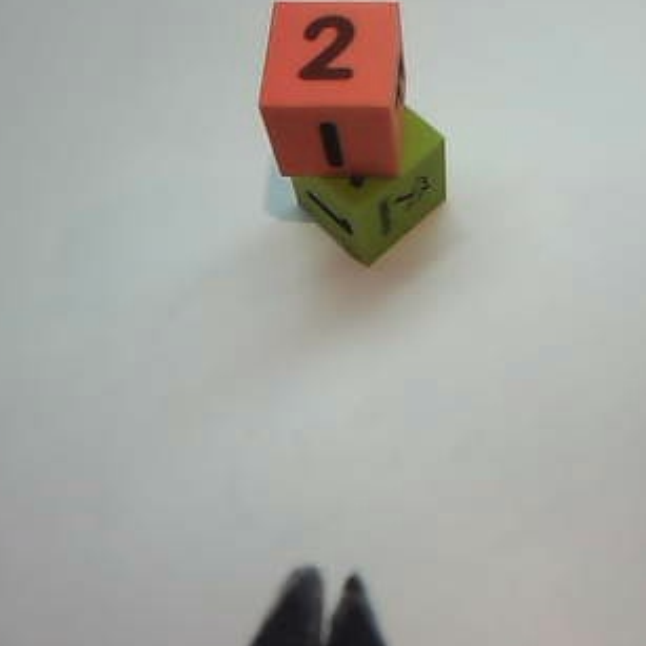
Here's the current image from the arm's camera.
**How far should the jaws open to grab the orange block near (331, 95) in metres? No need to be exact.**
Around 0.05 metres

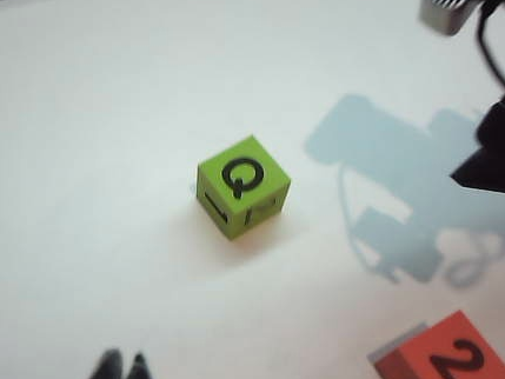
**How far should the jaws open to grab the green block near (243, 185) in metres? No need to be exact.**
Around 0.07 metres

